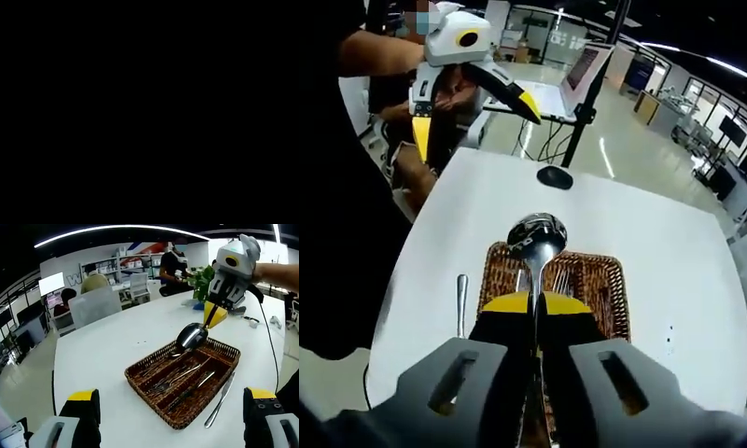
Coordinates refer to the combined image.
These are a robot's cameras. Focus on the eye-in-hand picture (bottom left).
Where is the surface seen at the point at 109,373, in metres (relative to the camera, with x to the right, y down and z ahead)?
(-0.160, 0.145, 0.474)

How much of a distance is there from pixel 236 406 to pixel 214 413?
0.230 feet

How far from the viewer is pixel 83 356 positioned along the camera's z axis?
602 mm

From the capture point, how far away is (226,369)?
0.356 m

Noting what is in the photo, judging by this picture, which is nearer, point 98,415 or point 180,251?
point 98,415

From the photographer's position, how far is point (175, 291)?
1.605 meters

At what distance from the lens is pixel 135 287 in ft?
8.638

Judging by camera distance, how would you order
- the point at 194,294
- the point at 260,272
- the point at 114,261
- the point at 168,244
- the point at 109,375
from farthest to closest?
1. the point at 168,244
2. the point at 114,261
3. the point at 194,294
4. the point at 109,375
5. the point at 260,272

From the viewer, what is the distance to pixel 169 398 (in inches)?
12.44

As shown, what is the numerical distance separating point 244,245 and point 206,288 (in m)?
0.653

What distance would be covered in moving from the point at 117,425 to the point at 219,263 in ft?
1.499

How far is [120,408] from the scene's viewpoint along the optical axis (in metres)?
0.333

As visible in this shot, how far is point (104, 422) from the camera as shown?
0.293 metres

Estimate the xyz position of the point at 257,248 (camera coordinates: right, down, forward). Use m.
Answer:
(0.176, -0.155, 0.120)

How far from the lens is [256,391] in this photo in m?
0.070

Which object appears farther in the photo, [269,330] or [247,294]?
[247,294]

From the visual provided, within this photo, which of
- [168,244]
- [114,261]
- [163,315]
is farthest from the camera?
[168,244]

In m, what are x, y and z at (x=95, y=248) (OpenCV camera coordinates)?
(-2.164, -3.277, 3.735)

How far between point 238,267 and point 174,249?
1.623 meters

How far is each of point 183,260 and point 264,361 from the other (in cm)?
155.1

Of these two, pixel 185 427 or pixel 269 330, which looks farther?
pixel 269 330

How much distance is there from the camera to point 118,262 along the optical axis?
13.662ft

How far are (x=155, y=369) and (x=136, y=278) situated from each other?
8.260ft
